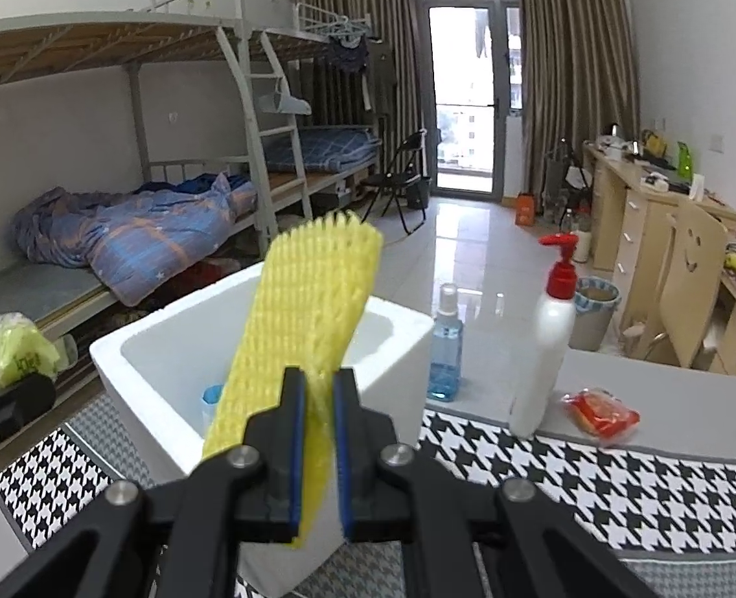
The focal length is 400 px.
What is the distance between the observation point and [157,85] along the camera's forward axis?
2.204 meters

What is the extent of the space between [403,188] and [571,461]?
3030mm

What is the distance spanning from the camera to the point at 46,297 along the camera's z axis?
1.166 m

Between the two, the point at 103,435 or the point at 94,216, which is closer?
the point at 103,435

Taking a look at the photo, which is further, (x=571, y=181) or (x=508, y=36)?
(x=508, y=36)

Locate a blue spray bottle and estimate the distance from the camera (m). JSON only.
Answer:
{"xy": [445, 348], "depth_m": 0.397}

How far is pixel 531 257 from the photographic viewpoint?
2574 mm

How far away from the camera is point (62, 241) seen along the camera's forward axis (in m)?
1.365

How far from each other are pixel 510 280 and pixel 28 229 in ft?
8.841

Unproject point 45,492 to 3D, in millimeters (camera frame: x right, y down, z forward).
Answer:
(-312, 203, 263)

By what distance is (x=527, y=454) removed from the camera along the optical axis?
346 mm

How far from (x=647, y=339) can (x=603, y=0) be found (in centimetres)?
309.9

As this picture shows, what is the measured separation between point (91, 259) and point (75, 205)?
1.971 feet

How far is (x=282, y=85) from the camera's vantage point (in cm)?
188.4

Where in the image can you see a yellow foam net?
(304, 315)

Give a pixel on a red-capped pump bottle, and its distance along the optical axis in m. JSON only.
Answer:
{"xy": [551, 341], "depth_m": 0.308}

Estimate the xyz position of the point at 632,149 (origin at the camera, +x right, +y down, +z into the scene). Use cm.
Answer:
(186.4, -97.8, 215.8)

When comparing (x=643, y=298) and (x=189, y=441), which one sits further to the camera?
(x=643, y=298)

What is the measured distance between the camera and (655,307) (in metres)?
1.175

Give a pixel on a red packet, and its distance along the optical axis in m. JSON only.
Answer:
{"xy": [600, 411], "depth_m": 0.352}

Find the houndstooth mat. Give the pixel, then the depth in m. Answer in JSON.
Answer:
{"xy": [609, 490], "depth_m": 0.292}

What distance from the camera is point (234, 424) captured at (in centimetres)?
12.4
